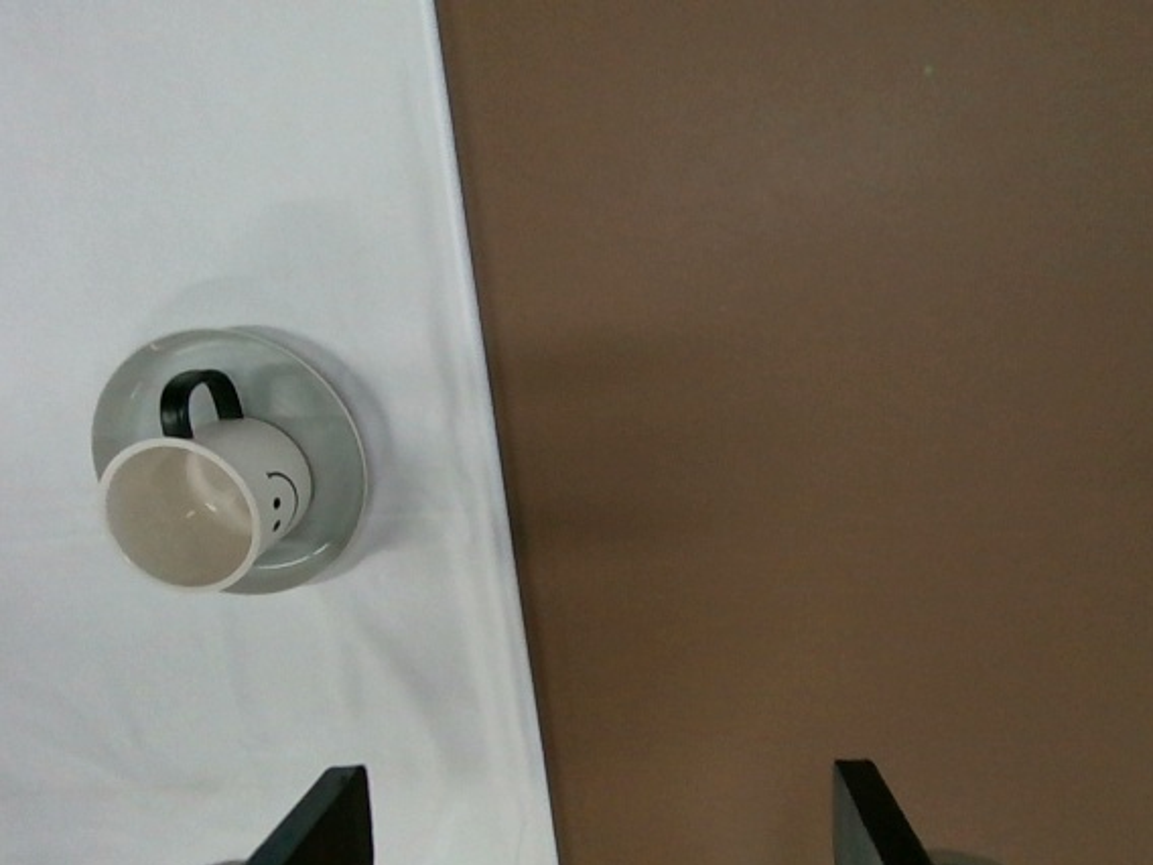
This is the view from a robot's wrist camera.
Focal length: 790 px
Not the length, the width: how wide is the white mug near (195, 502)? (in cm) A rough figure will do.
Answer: Roughly 11 cm.
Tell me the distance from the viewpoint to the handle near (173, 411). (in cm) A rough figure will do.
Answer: Roughly 44 cm.
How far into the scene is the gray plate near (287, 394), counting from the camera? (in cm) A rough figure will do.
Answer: Roughly 51 cm.
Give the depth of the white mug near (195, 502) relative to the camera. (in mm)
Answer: Roughly 533 mm.
